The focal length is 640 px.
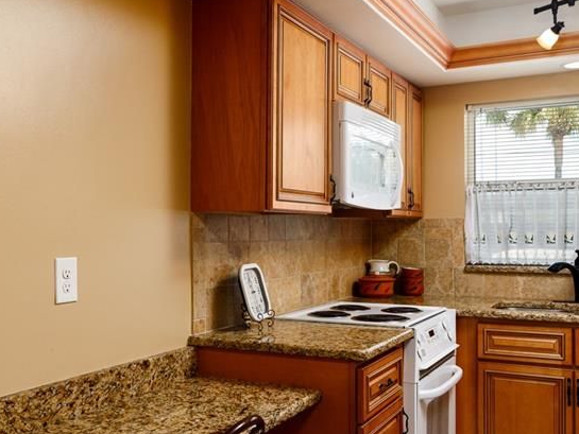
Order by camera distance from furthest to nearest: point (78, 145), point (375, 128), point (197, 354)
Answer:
1. point (375, 128)
2. point (197, 354)
3. point (78, 145)

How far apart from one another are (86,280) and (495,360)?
2076 millimetres

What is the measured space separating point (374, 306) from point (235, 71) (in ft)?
4.80

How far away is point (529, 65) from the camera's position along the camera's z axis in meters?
3.36

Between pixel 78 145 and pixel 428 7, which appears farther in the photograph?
pixel 428 7

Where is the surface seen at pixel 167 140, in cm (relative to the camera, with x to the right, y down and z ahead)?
(-42, -26, 222)

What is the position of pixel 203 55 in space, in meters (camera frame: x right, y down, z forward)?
(-0.31, -0.58, 2.32)

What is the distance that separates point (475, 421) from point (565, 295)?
91 cm

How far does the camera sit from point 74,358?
182 centimetres

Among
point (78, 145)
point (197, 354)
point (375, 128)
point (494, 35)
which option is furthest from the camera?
point (494, 35)

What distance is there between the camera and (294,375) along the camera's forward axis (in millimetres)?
2159

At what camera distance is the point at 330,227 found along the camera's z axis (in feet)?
11.3

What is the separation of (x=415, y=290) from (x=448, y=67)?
50.1 inches

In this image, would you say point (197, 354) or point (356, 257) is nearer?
point (197, 354)

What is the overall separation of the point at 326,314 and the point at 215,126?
106 centimetres

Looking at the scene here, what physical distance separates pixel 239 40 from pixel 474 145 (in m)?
1.99

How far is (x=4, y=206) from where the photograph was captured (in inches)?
63.7

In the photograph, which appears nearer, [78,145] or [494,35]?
[78,145]

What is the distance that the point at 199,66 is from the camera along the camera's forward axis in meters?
2.33

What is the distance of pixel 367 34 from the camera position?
9.14ft

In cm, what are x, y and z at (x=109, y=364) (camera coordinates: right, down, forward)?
(-55, 45, 195)

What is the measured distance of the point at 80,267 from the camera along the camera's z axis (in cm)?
184

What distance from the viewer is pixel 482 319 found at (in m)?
3.12
